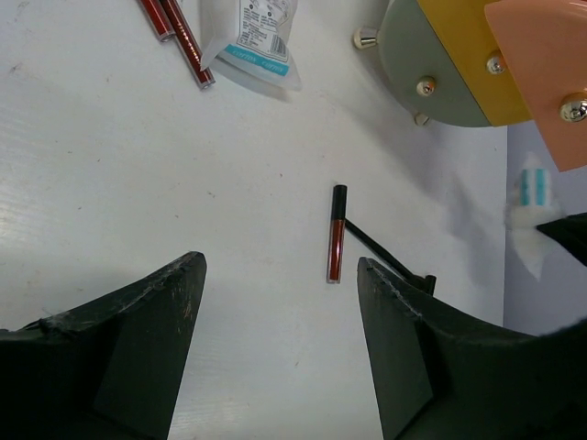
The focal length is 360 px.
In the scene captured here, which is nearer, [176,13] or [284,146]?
[176,13]

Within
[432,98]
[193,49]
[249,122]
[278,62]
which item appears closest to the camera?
[193,49]

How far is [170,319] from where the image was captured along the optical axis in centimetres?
11.1

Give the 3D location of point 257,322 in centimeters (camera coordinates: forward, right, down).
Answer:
(31.1, -3.1, 8.5)

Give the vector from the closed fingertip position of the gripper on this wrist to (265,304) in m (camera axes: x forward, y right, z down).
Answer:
(0.169, -0.019, 0.055)

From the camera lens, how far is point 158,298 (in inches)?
3.99

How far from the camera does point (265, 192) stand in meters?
0.33

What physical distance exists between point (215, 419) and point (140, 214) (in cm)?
16.8

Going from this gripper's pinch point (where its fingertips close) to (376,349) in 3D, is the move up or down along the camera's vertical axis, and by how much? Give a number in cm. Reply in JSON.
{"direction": "down", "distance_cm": 2.4}

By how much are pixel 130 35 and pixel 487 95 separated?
1.243 feet

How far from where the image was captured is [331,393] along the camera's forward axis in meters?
0.37

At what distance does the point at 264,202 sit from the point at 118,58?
6.11 inches

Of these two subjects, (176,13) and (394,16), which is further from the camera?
(394,16)

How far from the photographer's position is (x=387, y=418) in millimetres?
103

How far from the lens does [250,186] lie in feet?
1.03

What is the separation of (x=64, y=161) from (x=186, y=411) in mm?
192

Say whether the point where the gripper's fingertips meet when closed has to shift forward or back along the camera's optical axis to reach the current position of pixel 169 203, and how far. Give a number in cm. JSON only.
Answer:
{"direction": "forward", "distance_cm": 11.6}

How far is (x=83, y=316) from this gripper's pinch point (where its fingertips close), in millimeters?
80

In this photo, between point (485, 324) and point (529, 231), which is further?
point (529, 231)

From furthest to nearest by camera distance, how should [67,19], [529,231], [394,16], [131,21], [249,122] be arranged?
[529,231] > [394,16] > [249,122] > [131,21] > [67,19]

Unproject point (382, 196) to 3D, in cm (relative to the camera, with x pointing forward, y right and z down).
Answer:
(44.8, 11.0, -3.3)

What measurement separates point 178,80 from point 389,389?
262 millimetres

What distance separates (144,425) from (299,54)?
35.7 centimetres

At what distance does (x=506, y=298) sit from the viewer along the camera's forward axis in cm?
73.8

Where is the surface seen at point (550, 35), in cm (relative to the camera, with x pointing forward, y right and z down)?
(25.3, 18.2, -13.4)

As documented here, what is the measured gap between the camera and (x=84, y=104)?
23.1 centimetres

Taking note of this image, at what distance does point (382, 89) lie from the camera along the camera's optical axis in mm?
464
